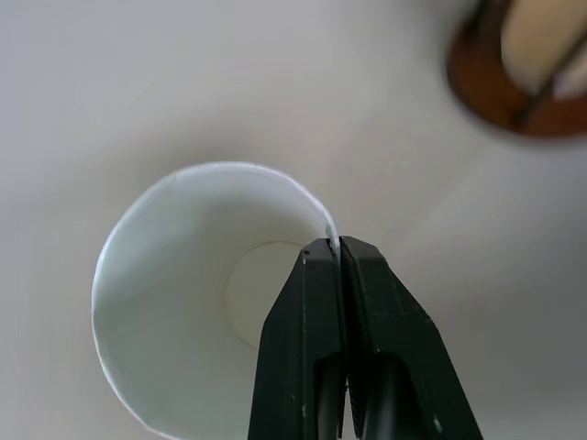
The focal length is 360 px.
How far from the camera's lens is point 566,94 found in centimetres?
18.2

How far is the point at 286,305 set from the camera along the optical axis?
69mm

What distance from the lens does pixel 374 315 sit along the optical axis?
0.209 ft

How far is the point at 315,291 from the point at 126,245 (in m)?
0.055

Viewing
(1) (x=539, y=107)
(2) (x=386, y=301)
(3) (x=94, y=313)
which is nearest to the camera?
(2) (x=386, y=301)

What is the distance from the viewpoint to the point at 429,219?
0.183 m

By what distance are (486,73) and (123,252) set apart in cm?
19.9

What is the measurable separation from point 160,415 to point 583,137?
0.729 feet

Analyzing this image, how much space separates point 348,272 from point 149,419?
0.056 m

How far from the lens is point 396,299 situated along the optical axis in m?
0.067

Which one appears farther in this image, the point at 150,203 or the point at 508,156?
the point at 508,156

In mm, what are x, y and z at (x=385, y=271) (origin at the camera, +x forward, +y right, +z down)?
(74, 19, 10)

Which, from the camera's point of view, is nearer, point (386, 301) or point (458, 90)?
point (386, 301)

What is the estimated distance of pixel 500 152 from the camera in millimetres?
188

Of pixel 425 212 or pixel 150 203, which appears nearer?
pixel 150 203

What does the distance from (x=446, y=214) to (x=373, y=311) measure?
0.445 feet

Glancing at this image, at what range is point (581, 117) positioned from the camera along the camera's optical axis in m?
0.179

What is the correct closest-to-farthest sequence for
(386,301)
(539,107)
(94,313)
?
(386,301) < (94,313) < (539,107)

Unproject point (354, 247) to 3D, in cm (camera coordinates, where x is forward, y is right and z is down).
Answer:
(8.3, 1.4, 0.6)

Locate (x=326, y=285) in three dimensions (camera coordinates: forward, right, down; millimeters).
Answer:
(71, 7, 12)

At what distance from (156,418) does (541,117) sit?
211 mm

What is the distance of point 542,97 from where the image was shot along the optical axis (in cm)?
18.4

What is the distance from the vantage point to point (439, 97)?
19.9cm
